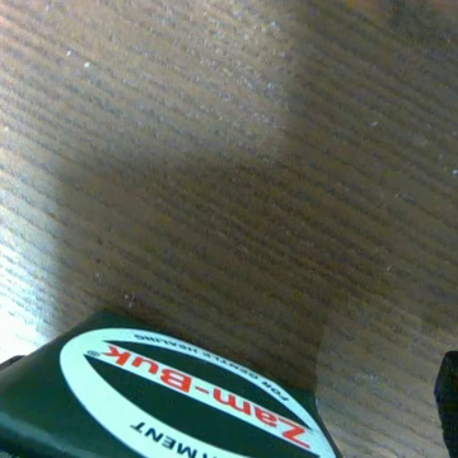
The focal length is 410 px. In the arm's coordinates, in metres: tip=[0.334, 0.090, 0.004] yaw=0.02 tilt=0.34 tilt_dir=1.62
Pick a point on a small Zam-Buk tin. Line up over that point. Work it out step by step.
Small Zam-Buk tin: pixel (177, 395)
Going straight down, the gripper lands at: (225, 376)
Gap right in the image ≈ -0.009 m
Gap up in the image ≈ 0.004 m
Image right, in the arm's axes = (cos(yaw), sin(yaw)) = (cos(0.02), sin(0.02)) = (1.000, 0.020)
Image up, in the arm's axes = (-sin(yaw), cos(yaw)) = (-0.020, 1.000)
Move = gap right × image right + gap up × image up = -0.009 × (1.000, 0.020) + 0.004 × (-0.020, 1.000) = (-0.009, 0.004) m
Goal = tip + move = (0.334, 0.090) + (-0.009, 0.004) = (0.325, 0.094) m
Length of the move = √((-0.009)² + 0.004²) = 0.010 m
Lined up before moving (within 0.02 m)? 0.010 < 0.02, so yes
